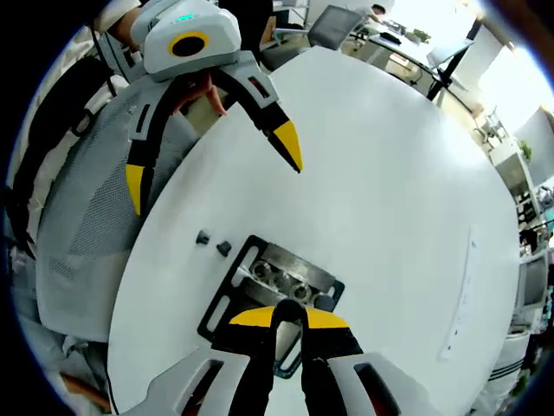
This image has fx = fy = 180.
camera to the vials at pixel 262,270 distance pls 17.6 centimeters
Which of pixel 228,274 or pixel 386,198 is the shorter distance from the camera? Pixel 228,274
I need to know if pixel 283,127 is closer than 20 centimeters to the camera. Yes
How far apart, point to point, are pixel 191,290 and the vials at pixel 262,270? 11.2 centimeters
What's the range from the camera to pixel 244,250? 22.1 centimeters
